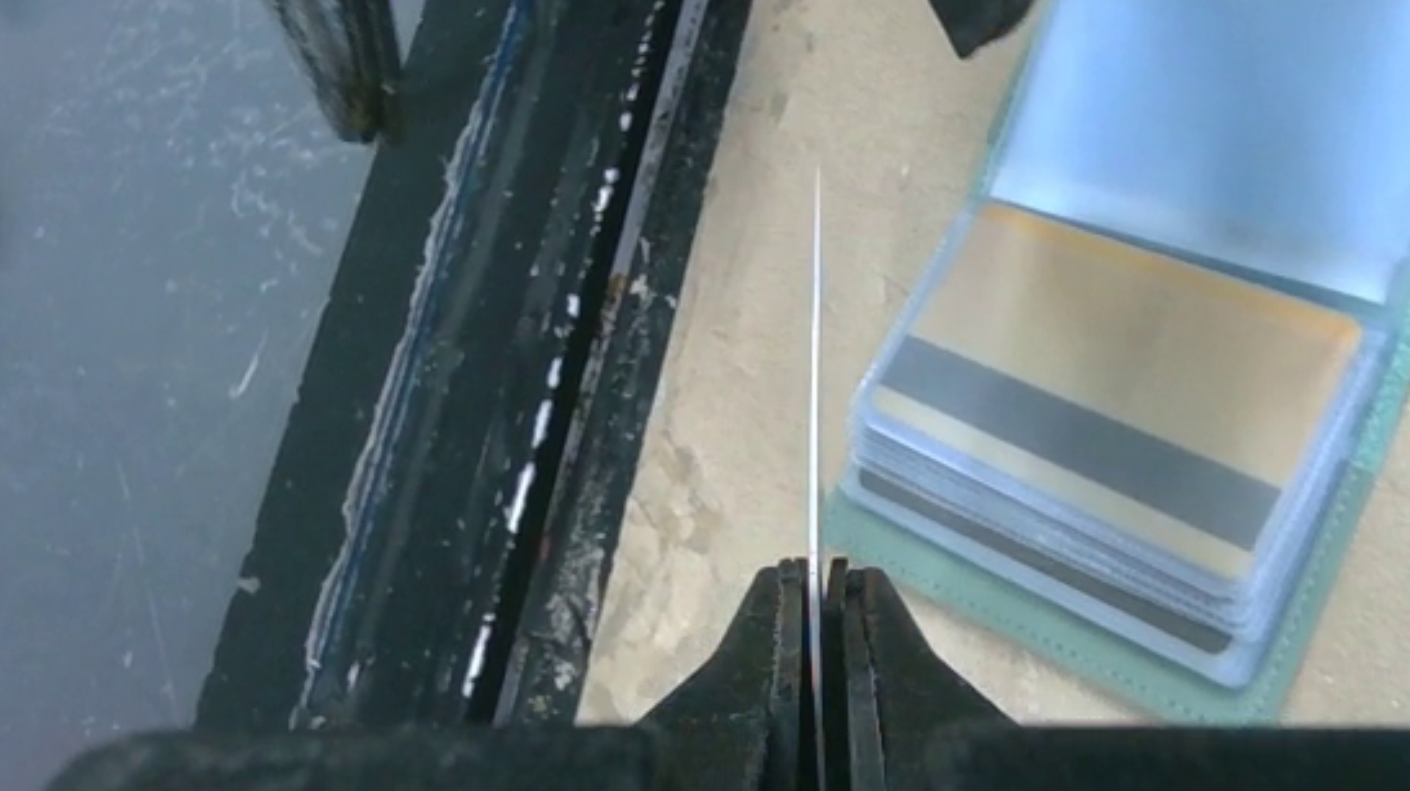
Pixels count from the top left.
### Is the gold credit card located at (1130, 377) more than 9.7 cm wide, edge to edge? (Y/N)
N

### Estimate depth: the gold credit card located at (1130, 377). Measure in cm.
22.1 cm

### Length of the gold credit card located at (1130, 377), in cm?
8.5 cm

